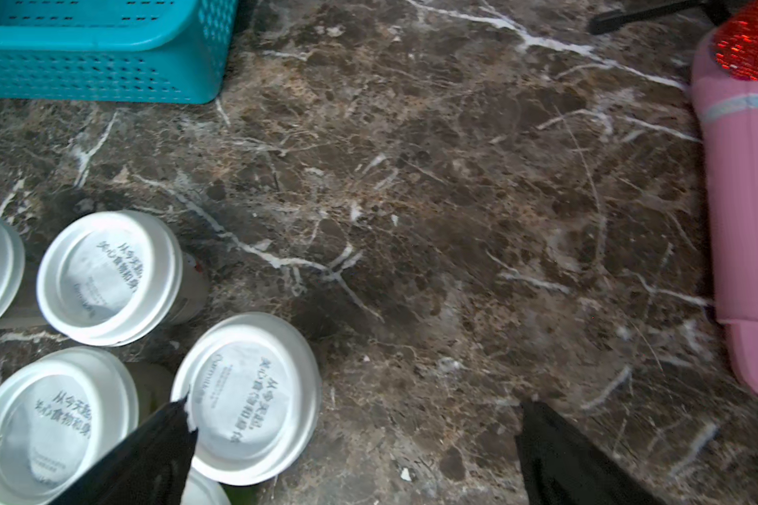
Suppose the planner flips the frame vertically. Which side, right or left, holds the turquoise basket at (92, 4)?
Answer:
left
If a hook dragged the turquoise basket at (92, 4) horizontally until it reached the nearer side edge of the picture, would it move left or right?
Answer:
left
